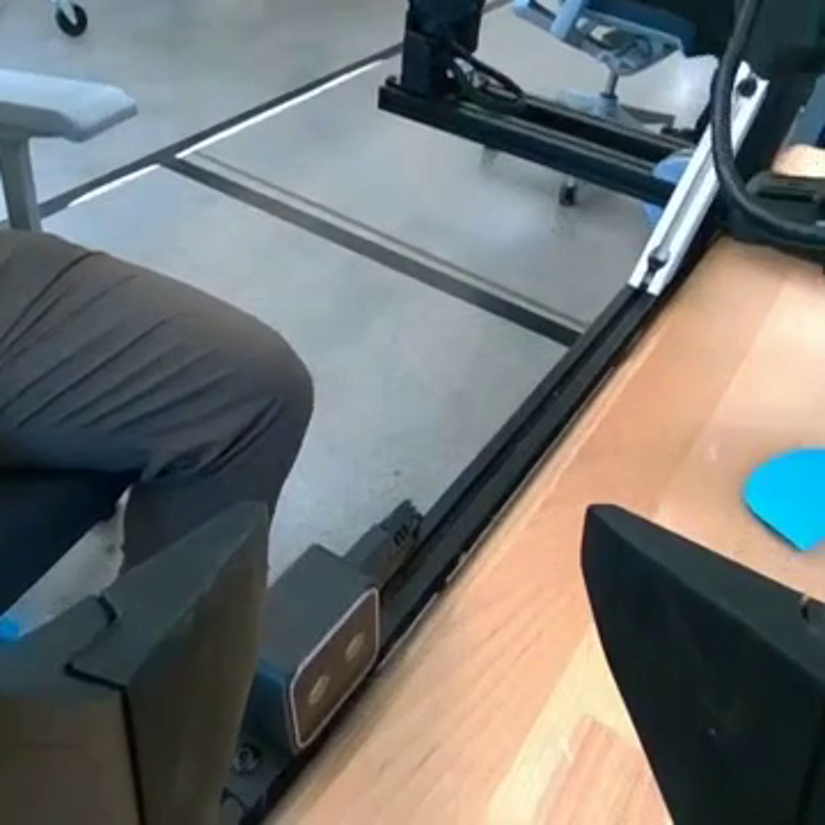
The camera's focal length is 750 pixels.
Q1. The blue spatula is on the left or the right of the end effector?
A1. Should be right.

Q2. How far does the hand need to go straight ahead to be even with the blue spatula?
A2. It's 7.9 inches.

